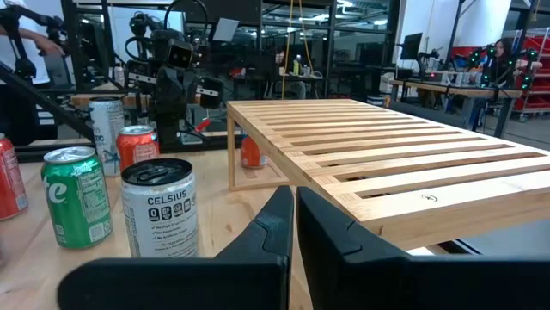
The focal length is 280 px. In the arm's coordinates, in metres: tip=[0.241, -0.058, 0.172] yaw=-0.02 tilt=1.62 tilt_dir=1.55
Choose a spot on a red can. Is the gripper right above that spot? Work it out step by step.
Red can: pixel (136, 139)
Going straight down, the gripper lands at: (295, 251)
Gap right in the image ~ -0.231 m
Gap up in the image ~ 0.338 m
Image right, in the arm's axes = (cos(yaw), sin(yaw)) = (cos(-0.02), sin(-0.02)) = (1.000, -0.020)
Image up, in the arm's axes = (-sin(yaw), cos(yaw)) = (0.020, 1.000)
Move = gap right * image right + gap up * image up = -0.231 * (1.000, -0.020) + 0.338 * (0.020, 1.000) = (-0.224, 0.343) m
Target = tip + move = (0.241, -0.058) + (-0.224, 0.343) = (0.017, 0.285) m
Distance to move = sqrt((-0.224)**2 + 0.343**2) = 0.410 m
Lined up (within 0.02 m)? 0.410 >= 0.02, so no
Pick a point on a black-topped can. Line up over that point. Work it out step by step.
Black-topped can: pixel (159, 195)
Going straight down, the gripper lands at: (295, 251)
Gap right in the image ~ -0.093 m
Gap up in the image ~ 0.086 m
Image right, in the arm's axes = (cos(yaw), sin(yaw)) = (cos(-0.02), sin(-0.02)) = (1.000, -0.020)
Image up, in the arm's axes = (-sin(yaw), cos(yaw)) = (0.020, 1.000)
Move = gap right * image right + gap up * image up = -0.093 * (1.000, -0.020) + 0.086 * (0.020, 1.000) = (-0.091, 0.088) m
Target = tip + move = (0.241, -0.058) + (-0.091, 0.088) = (0.150, 0.030) m
Distance to move = sqrt((-0.091)**2 + 0.088**2) = 0.127 m
Lined up to begin with (within 0.02 m)? 0.127 >= 0.02, so no
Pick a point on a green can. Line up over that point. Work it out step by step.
Green can: pixel (73, 179)
Going straight down, the gripper lands at: (295, 251)
Gap right in the image ~ -0.245 m
Gap up in the image ~ 0.204 m
Image right, in the arm's axes = (cos(yaw), sin(yaw)) = (cos(-0.02), sin(-0.02)) = (1.000, -0.020)
Image up, in the arm's axes = (-sin(yaw), cos(yaw)) = (0.020, 1.000)
Move = gap right * image right + gap up * image up = -0.245 * (1.000, -0.020) + 0.204 * (0.020, 1.000) = (-0.241, 0.209) m
Target = tip + move = (0.241, -0.058) + (-0.241, 0.209) = (0.000, 0.151) m
Distance to move = sqrt((-0.241)**2 + 0.209**2) = 0.319 m
Lined up to begin with (within 0.02 m)? 0.319 >= 0.02, so no
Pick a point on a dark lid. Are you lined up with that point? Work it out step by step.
Dark lid: pixel (159, 171)
Going straight down, the gripper lands at: (295, 251)
Gap right in the image ~ -0.101 m
Gap up in the image ~ 0.111 m
Image right, in the arm's axes = (cos(yaw), sin(yaw)) = (cos(-0.02), sin(-0.02)) = (1.000, -0.020)
Image up, in the arm's axes = (-sin(yaw), cos(yaw)) = (0.020, 1.000)
Move = gap right * image right + gap up * image up = -0.101 * (1.000, -0.020) + 0.111 * (0.020, 1.000) = (-0.099, 0.113) m
Target = tip + move = (0.241, -0.058) + (-0.099, 0.113) = (0.142, 0.055) m
Distance to move = sqrt((-0.099)**2 + 0.113**2) = 0.150 m
Lined up (within 0.02 m)? 0.150 >= 0.02, so no
